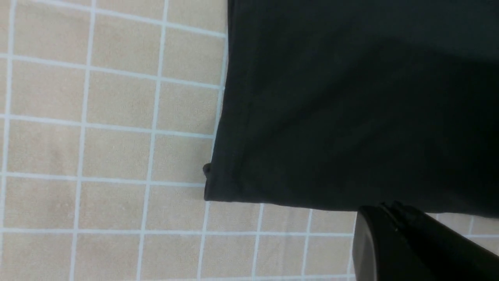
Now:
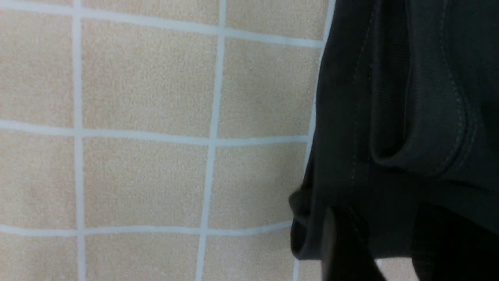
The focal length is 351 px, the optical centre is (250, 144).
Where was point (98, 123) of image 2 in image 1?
[89, 123]
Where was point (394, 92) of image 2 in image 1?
[250, 113]
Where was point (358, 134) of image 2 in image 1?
[231, 135]
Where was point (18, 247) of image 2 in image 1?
[36, 192]
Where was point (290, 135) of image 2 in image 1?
[195, 136]
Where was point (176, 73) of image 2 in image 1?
[132, 99]
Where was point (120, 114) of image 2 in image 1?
[100, 119]
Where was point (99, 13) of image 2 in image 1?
[94, 69]
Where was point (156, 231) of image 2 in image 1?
[116, 188]
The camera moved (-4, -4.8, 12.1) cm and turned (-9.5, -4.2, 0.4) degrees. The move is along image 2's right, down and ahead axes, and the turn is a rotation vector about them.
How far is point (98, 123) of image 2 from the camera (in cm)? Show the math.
In image 1: (89, 123)
Lens distortion: small
Without the rotation = (89, 123) rotated by (9.5, 4.2, -0.4) degrees = (116, 66)
Shift in y = 66 − 123 = -57 px
Pixels from centre = 66 − 144 = -78 px
Depth = (focal length × move down − pixels from centre × move ahead) / shift = (351 × (-4.8) − (-78) × 12.1) / (-57) = (-1684.8 − (-943.8)) / (-57) = -741 / (-57) = 13.0 cm
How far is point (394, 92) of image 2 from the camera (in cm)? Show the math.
In image 1: (250, 113)
Lens distortion: small
Without the rotation = (250, 113) rotated by (9.5, 4.2, -0.4) degrees = (276, 53)
Shift in x = 276 − 394 = -118 px
Pixels from centre = 276 − 250 = 26 px
Depth = (focal length × move right − pixels from centre × move ahead) / shift = (351 × (-4) − 26 × 12.1) / (-118) = (-1404 − 314.6) / (-118) = -1718.6 / (-118) = 14.6 cm
